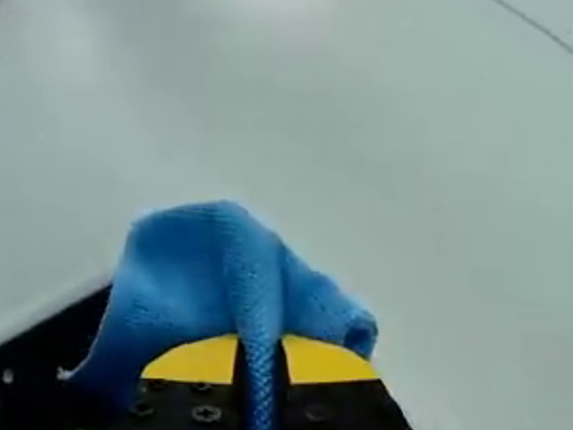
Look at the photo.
1. What is the depth value of the cloth located at (224, 281)?
about 4.9 inches
2. From the camera, how far is the spot at pixel (174, 272)?
about 5.0 inches
3. Is the separation between the spot at pixel (535, 241) and the camera under 10 inches?
yep
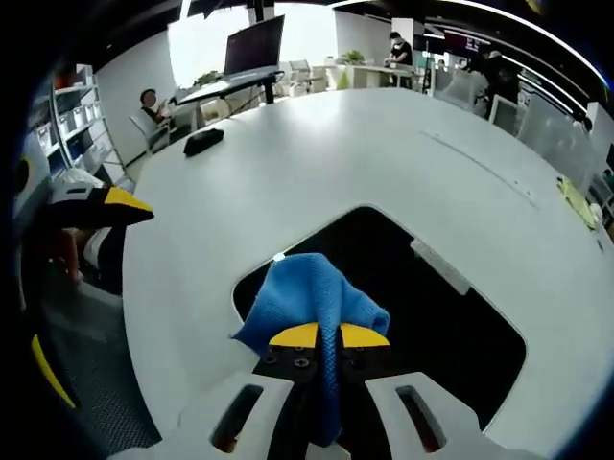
4. What is the depth value of the spot at pixel (333, 324)?
about 4.1 inches
5. From the camera, how far is the blue cleaning cloth located at (305, 297)?
about 4.8 inches
6. Is the separation between the white table located at (317, 153) and the camera under 20 inches?
yep
